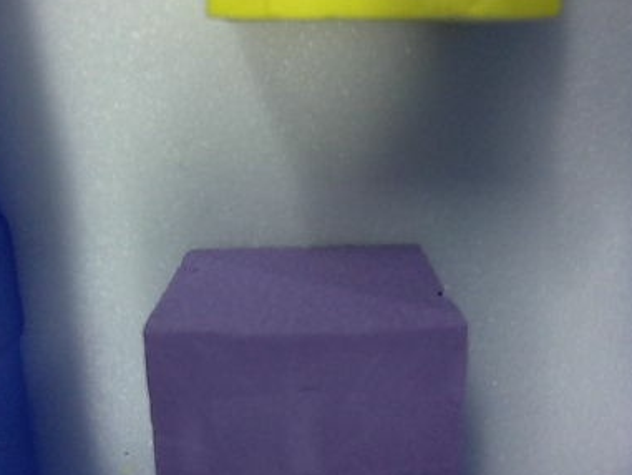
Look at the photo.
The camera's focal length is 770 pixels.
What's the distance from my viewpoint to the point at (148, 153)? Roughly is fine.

roughly 19 centimeters

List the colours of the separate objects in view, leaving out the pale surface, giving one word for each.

purple, yellow, blue

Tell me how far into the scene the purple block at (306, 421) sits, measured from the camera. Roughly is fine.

roughly 15 centimeters

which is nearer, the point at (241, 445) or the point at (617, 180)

the point at (241, 445)

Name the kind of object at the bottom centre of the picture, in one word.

block

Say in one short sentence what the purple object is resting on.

The purple object is on a pale grey surface.

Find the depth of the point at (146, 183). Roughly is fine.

roughly 20 centimeters

